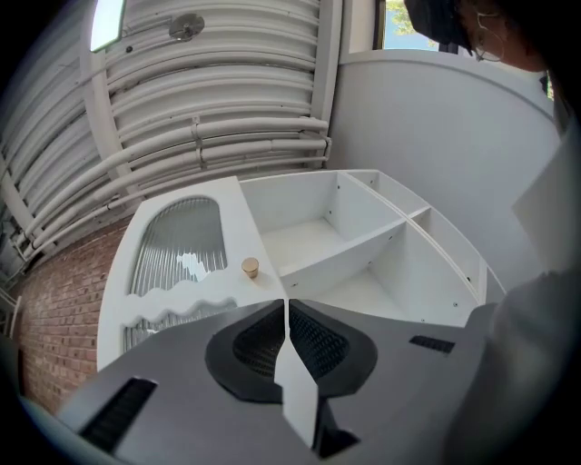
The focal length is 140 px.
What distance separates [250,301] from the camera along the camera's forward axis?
143mm

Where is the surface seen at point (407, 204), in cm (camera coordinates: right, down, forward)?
(54.8, -13.0, 51.6)

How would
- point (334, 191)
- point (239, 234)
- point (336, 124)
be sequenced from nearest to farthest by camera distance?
point (239, 234) → point (334, 191) → point (336, 124)

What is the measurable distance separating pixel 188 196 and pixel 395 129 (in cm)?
118.6

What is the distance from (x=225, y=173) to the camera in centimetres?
91.9

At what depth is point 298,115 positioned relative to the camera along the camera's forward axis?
114.4cm

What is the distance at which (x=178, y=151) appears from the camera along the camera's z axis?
86.7 centimetres

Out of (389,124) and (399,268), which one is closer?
(399,268)

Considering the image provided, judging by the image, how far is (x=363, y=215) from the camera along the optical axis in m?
0.46

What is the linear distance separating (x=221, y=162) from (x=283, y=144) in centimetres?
48.2

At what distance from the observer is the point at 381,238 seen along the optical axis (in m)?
0.30

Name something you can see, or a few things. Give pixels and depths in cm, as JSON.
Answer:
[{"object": "knob", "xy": [251, 268], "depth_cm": 15.6}]

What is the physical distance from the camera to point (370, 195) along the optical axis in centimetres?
41.1

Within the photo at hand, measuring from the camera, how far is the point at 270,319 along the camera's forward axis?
0.258ft

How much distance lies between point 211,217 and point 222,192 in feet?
0.29

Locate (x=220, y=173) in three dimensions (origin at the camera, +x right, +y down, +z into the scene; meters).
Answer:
(-0.509, -0.433, 0.900)

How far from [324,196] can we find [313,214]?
9.8 cm

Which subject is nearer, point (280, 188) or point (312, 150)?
point (280, 188)
